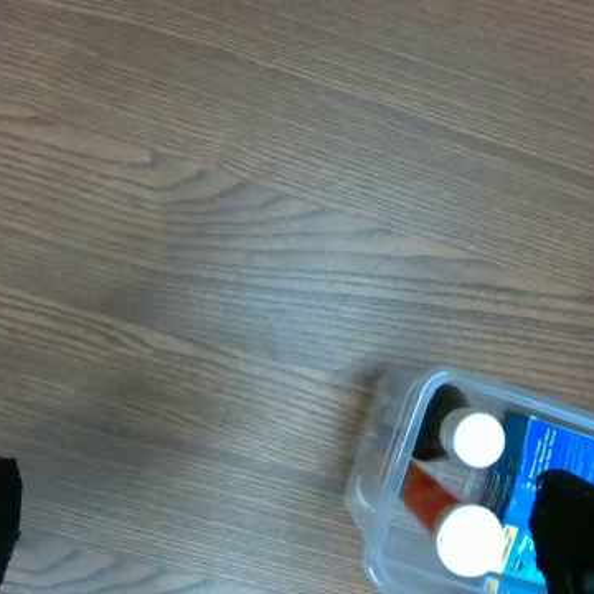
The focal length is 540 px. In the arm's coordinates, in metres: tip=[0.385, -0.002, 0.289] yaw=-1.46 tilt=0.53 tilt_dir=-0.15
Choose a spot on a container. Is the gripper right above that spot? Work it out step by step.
Container: at (406, 570)
Where the gripper would land: (212, 365)
Error right in the image ≈ 0.127 m
Error up in the image ≈ -0.131 m
Image right, in the arm's axes = (cos(yaw), sin(yaw)) = (cos(-1.46), sin(-1.46)) = (0.111, -0.994)
Image up, in the arm's axes = (-sin(yaw), cos(yaw)) = (0.994, 0.111)
Move = error right × image right + error up × image up = 0.127 × (0.111, -0.994) + (-0.131) × (0.994, 0.111) = (-0.116, -0.141) m
Target = tip + move = (0.385, -0.002) + (-0.116, -0.141) = (0.269, -0.143) m
Length of the move = √((-0.116)² + (-0.141)²) = 0.183 m
Lined up (within 0.02 m)? 0.183 ≥ 0.02, so no
